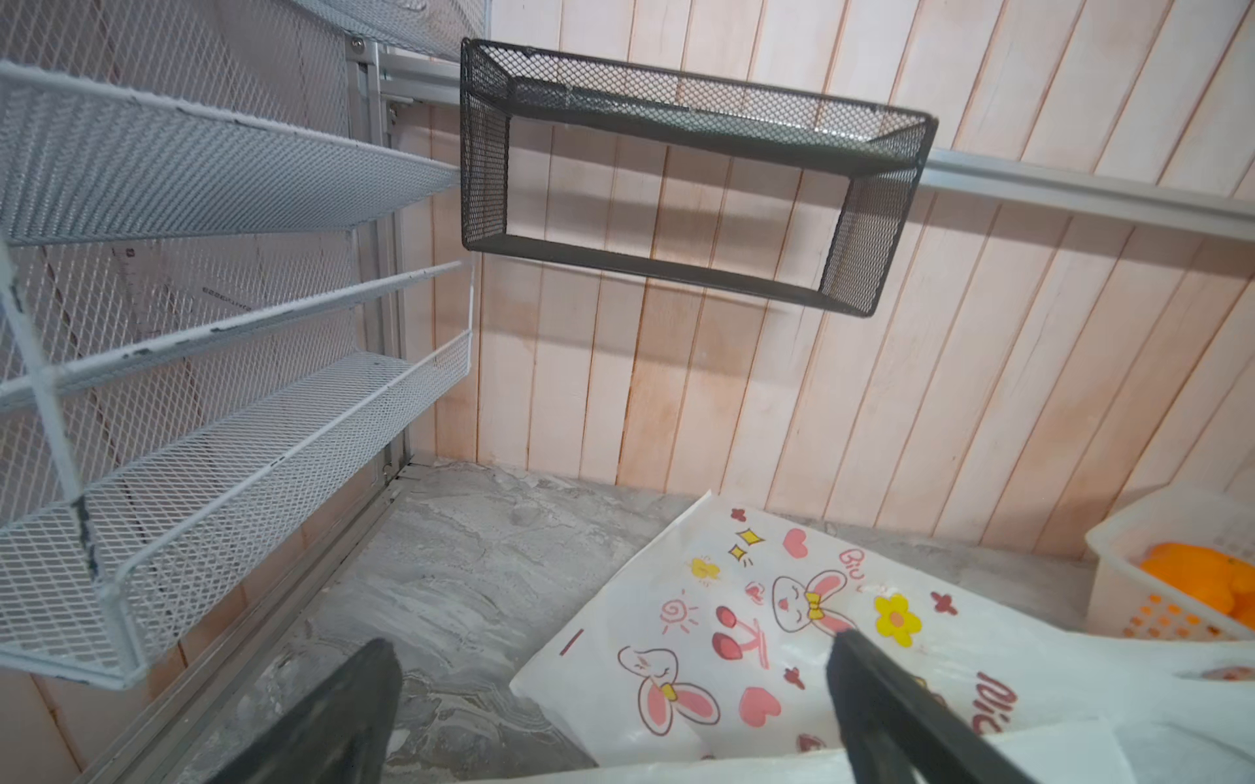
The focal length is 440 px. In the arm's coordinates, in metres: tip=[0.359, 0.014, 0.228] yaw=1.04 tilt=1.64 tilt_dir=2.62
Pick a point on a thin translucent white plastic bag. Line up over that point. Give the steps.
Thin translucent white plastic bag: pixel (682, 673)
Spot straight below the gripper: below the image
Offset right in the image ≈ 0.074 m
Offset up in the image ≈ 0.157 m
Image right, in the arm's axes = (cos(yaw), sin(yaw)) = (cos(1.04), sin(1.04)) = (0.506, 0.862)
Image up, in the arm's axes = (-sin(yaw), cos(yaw)) = (-0.862, 0.506)
Move = offset right · image right + offset up · image up = 0.074 · (0.506, 0.862) + 0.157 · (-0.862, 0.506) = (-0.098, 0.143) m
Target = tip + move = (0.359, 0.014) + (-0.098, 0.143) = (0.261, 0.157) m
Distance to move = √((-0.098)² + 0.143²) = 0.173 m
Lined up to begin with (within 0.02 m)? 0.173 ≥ 0.02, so no
